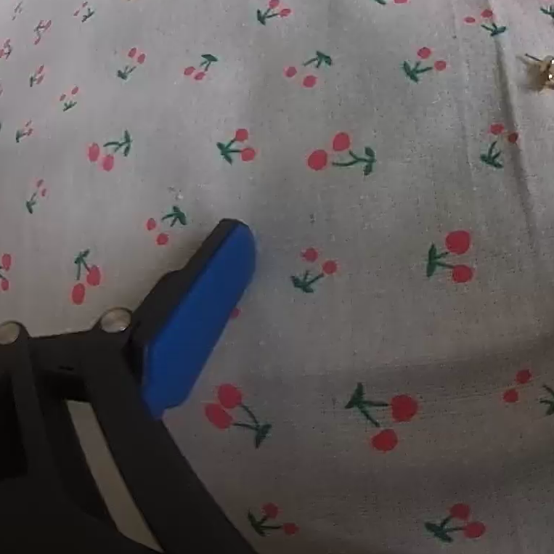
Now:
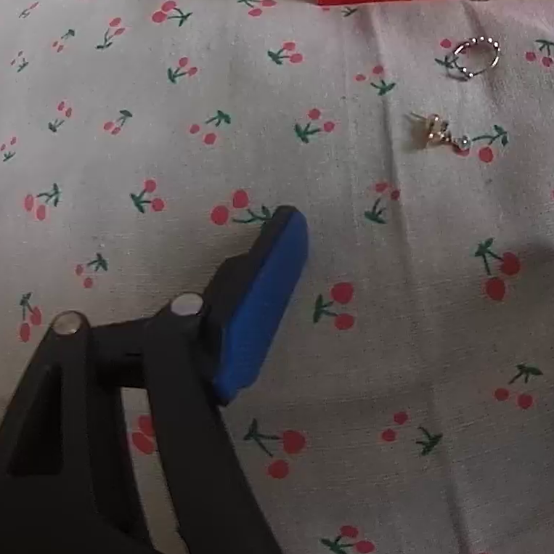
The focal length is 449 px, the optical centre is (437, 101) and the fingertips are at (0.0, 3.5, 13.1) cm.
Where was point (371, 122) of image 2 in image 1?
[484, 62]
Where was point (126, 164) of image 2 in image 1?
[211, 110]
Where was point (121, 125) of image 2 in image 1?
[205, 70]
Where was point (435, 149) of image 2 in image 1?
[551, 91]
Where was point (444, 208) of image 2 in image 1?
out of view
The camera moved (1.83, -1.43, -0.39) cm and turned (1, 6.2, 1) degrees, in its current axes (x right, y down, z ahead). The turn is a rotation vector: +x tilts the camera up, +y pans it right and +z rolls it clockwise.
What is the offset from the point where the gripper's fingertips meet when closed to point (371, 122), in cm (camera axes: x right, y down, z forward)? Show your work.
Match in image 1: (484, 62)
Lens distortion: small
Without the rotation = (484, 62) rotated by (-1, -6.2, -1) degrees = (435, 70)
Disparity in x = 435 - 371 = 64 px
Pixels from centre = 435 - 437 = -2 px
Depth = (focal length * move right - pixels from centre * move ahead) / disparity = (449 * 1.83 - (-2) * (-0.39)) / 64 = (821.67 - 0.78) / 64 = 820.89 / 64 = 12.8 cm
Right of the camera = (x - centre x) * depth / focal length = (371 - 437) * 12.8 / 449 = -1.9 cm
Down from the camera = (y - centre y) * depth / focal length = (122 - 101) * 12.8 / 449 = 0.6 cm
Offset = (right, down, depth) - fingertips = (-1.9, 0.6, 12.8) - (0.0, 3.5, 13.1) = (-1.9, -2.9, -0.3) cm
If I closed now, would that point be between the fingertips? no
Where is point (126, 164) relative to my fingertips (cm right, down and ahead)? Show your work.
Match in image 1: (211, 110)
Lens distortion: too large to triangulate
Depth by eye ~ 11.3 cm
Right of the camera ~ -9.6 cm
Down from the camera ~ 1.9 cm
Offset = (right, down, depth) - fingertips = (-9.6, 1.9, 11.3) - (0.0, 3.5, 13.1) = (-9.6, -1.6, -1.8) cm
If I closed now, would that point be between the fingertips? no
